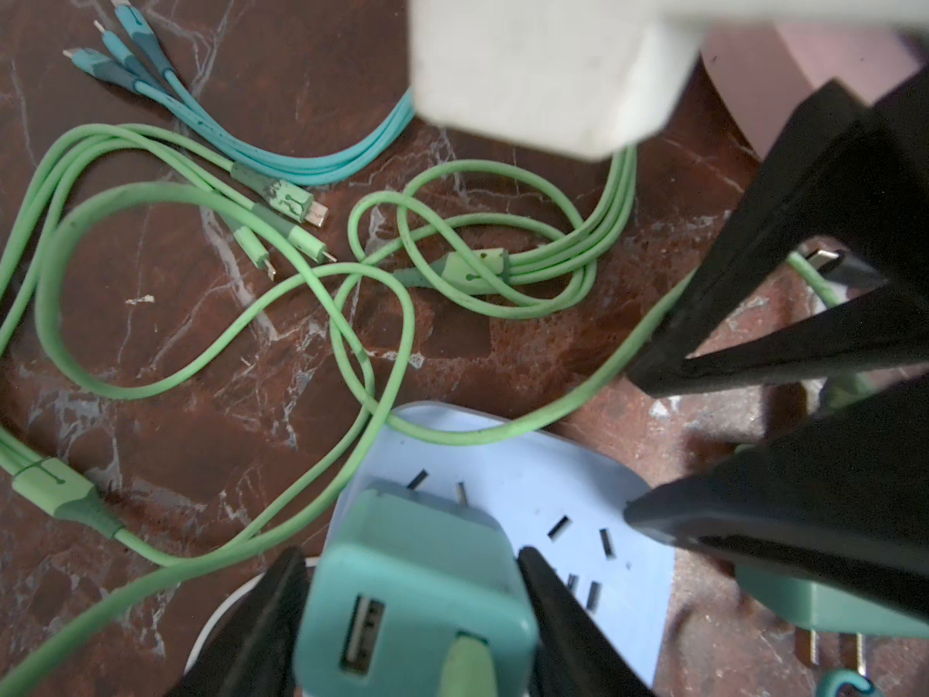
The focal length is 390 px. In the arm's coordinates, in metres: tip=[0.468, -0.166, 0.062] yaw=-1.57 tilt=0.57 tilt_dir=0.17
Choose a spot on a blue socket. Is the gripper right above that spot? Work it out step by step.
Blue socket: pixel (520, 471)
Where the gripper would land: (407, 572)
Gap right in the picture ~ 0.030 m
Gap up in the picture ~ 0.019 m
Picture right, in the arm's axes = (cos(yaw), sin(yaw)) = (cos(-1.57), sin(-1.57)) = (0.001, -1.000)
Picture up, in the arm's axes = (-sin(yaw), cos(yaw)) = (1.000, 0.001)
Move = gap right * picture right + gap up * picture up = 0.030 * (0.001, -1.000) + 0.019 * (1.000, 0.001) = (0.019, -0.030) m
Target = tip + move = (0.468, -0.166) + (0.019, -0.030) = (0.487, -0.196) m
Length of the move = sqrt(0.019**2 + (-0.030)**2) = 0.036 m
Lined up (within 0.02 m)? 0.036 >= 0.02, so no
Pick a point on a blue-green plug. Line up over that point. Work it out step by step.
Blue-green plug: pixel (418, 608)
Where the gripper would land: (407, 572)
Gap right in the picture ~ 0.004 m
Gap up in the picture ~ 0.006 m (measured in the arm's xy plane; from this camera angle, the point appears below the landing spot)
Picture right, in the arm's axes = (cos(yaw), sin(yaw)) = (cos(-1.57), sin(-1.57)) = (0.001, -1.000)
Picture up, in the arm's axes = (-sin(yaw), cos(yaw)) = (1.000, 0.001)
Move = gap right * picture right + gap up * picture up = 0.004 * (0.001, -1.000) + 0.006 * (1.000, 0.001) = (0.006, -0.004) m
Target = tip + move = (0.468, -0.166) + (0.006, -0.004) = (0.474, -0.170) m
Length of the move = sqrt(0.006**2 + (-0.004)**2) = 0.007 m
Lined up before the move (within 0.02 m)? 0.007 < 0.02, so yes
